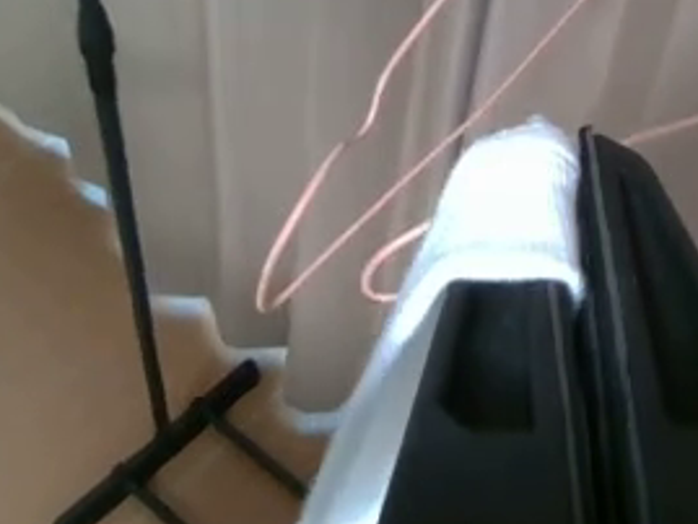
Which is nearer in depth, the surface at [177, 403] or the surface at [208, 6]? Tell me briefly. The closer one is the surface at [208, 6].
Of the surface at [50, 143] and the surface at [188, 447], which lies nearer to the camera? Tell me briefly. It looks like the surface at [188, 447] is nearer.
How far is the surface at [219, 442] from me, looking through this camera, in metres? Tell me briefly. Somewhere near 1.54 m.
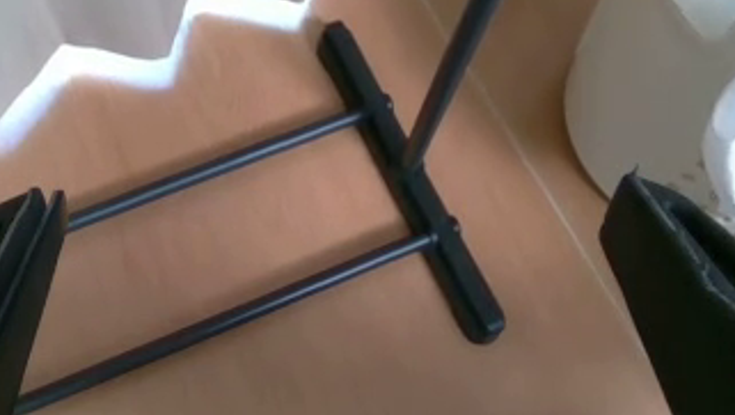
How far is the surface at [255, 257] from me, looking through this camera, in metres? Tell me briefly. Somewhere near 0.81 m.
